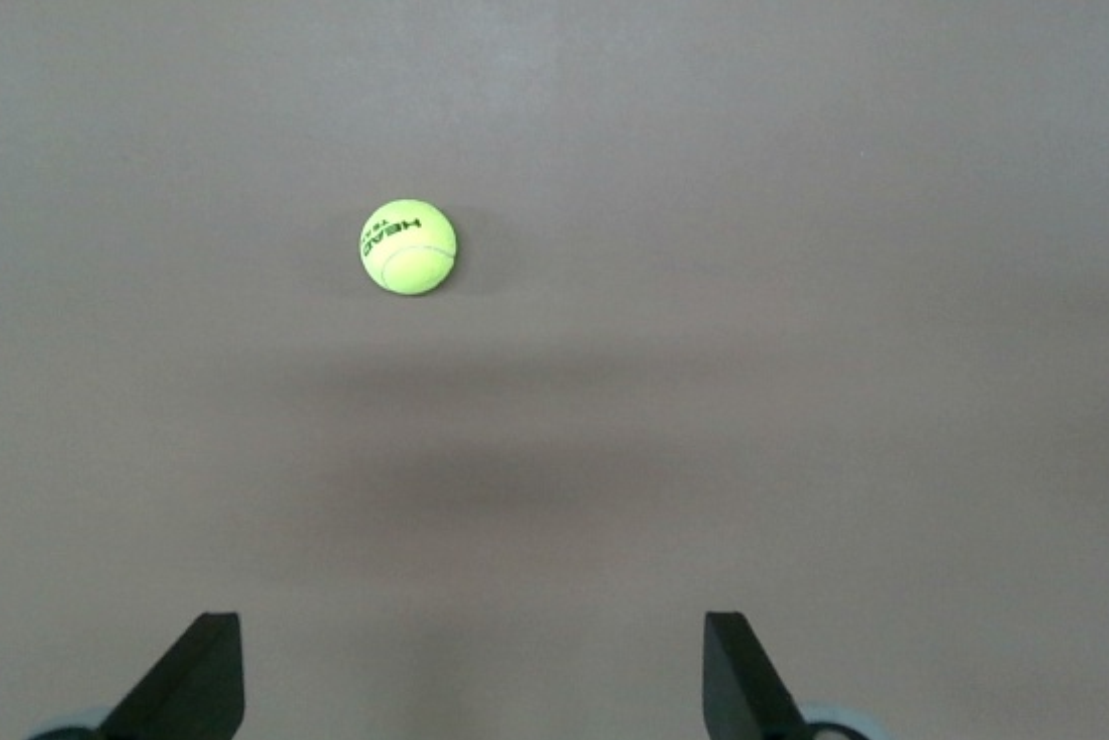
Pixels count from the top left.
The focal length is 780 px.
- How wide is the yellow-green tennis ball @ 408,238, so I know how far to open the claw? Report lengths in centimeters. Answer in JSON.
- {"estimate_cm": 6.4}
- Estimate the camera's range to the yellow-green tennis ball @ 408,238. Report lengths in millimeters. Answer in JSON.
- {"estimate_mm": 522}
